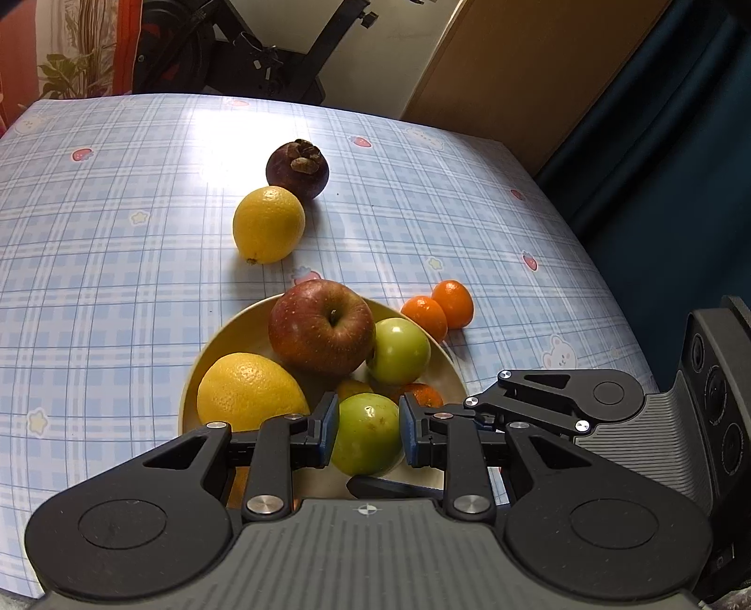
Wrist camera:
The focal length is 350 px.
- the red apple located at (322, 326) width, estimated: 2.5 in
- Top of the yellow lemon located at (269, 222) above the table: 2.1 in
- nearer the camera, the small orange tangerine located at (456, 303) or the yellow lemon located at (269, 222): The yellow lemon
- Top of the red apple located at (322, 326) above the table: 2.5 in
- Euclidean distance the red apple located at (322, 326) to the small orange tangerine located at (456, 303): 5.5 in
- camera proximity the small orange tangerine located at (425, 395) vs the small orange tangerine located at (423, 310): The small orange tangerine located at (425, 395)
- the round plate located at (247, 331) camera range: 8.7 in
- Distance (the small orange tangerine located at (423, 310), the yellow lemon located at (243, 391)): 6.1 in
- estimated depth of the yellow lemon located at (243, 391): 6.5 in
